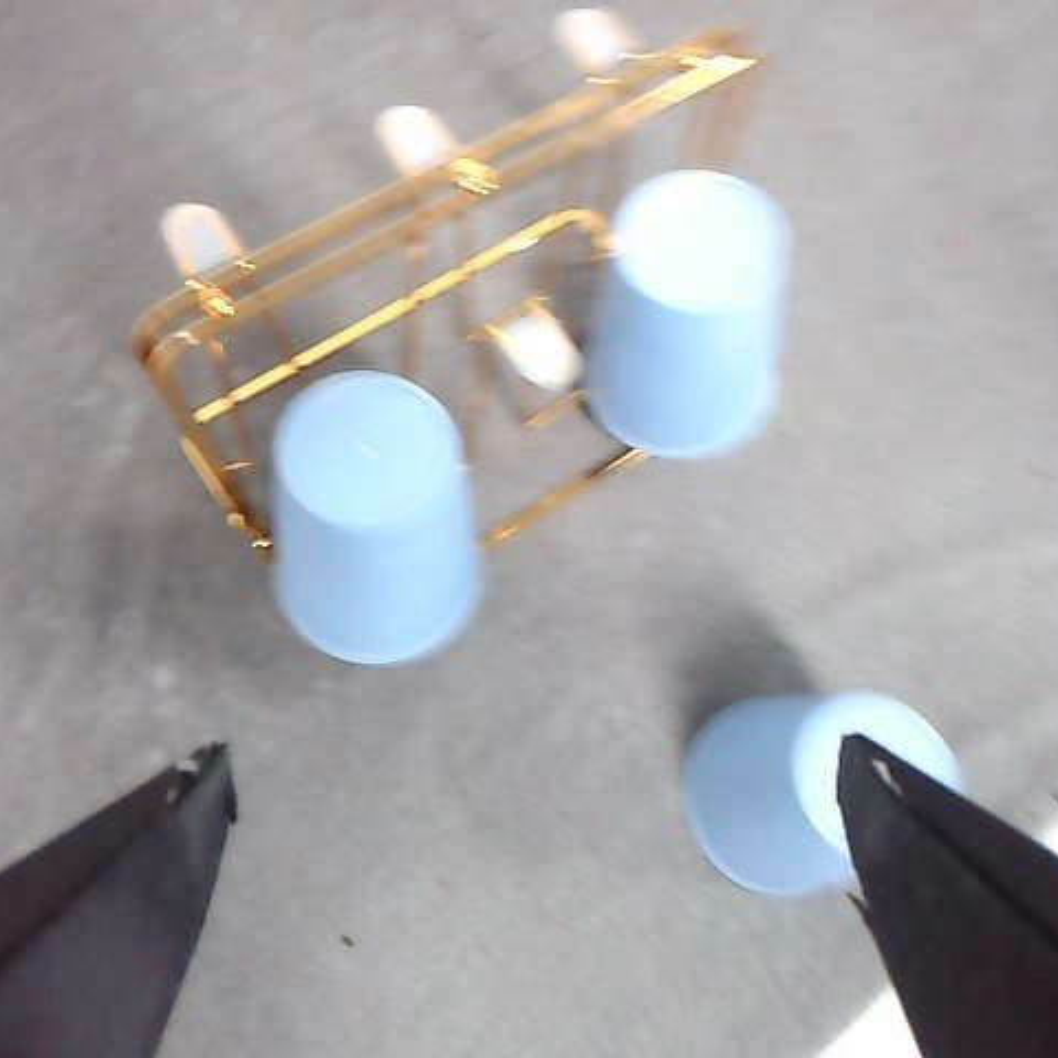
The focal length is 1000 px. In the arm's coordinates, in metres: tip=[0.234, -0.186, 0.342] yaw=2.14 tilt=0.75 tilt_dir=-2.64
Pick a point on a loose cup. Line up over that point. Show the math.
Loose cup: at (796, 790)
Where the gripper would land: (496, 893)
Gap right in the image ≈ 0.090 m
Gap up in the image ≈ 0.024 m
Image right, in the arm's axes = (cos(yaw), sin(yaw)) = (cos(2.14), sin(2.14)) = (-0.539, 0.842)
Image up, in the arm's axes = (-sin(yaw), cos(yaw)) = (-0.842, -0.539)
Move = gap right × image right + gap up × image up = 0.090 × (-0.539, 0.842) + 0.024 × (-0.842, -0.539) = (-0.069, 0.063) m
Goal = tip + move = (0.234, -0.186) + (-0.069, 0.063) = (0.165, -0.123) m
Length of the move = √((-0.069)² + 0.063²) = 0.093 m
Already lined up (within 0.02 m)? 0.093 ≥ 0.02, so no
